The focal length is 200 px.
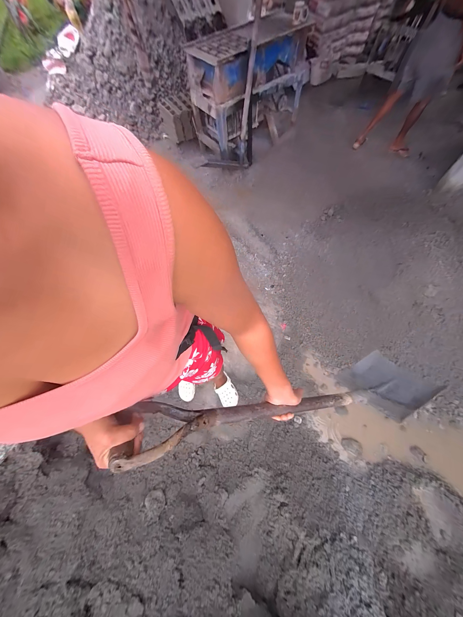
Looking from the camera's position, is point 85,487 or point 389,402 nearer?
point 389,402

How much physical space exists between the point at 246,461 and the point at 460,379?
1343 mm

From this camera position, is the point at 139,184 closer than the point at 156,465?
Yes

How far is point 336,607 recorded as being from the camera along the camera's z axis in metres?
0.73

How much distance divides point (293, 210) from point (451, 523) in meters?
2.42

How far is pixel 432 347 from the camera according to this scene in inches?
44.76

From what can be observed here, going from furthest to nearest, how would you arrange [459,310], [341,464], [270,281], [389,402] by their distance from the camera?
[270,281] > [341,464] > [459,310] > [389,402]

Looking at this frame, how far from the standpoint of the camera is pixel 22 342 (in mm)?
147

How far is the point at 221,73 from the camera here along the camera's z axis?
64.55 inches

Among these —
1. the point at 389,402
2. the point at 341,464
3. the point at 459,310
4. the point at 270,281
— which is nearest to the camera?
the point at 389,402

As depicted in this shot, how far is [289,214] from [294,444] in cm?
199.0

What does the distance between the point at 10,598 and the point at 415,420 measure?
1961 millimetres

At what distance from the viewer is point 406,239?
1132 millimetres

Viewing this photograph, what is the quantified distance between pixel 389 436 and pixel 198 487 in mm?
1152

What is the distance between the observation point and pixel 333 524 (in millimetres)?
926

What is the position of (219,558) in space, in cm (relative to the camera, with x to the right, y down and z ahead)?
(-5.0, 100.1, 79.2)

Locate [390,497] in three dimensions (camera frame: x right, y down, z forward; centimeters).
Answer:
(83.5, 99.1, 103.6)

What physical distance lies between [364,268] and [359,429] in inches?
39.36

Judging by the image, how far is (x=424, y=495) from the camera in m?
1.09

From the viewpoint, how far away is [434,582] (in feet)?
2.95

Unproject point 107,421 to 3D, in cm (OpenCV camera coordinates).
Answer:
(-20.2, 18.4, 32.3)

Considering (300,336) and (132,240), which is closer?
(132,240)

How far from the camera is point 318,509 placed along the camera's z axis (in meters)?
0.94
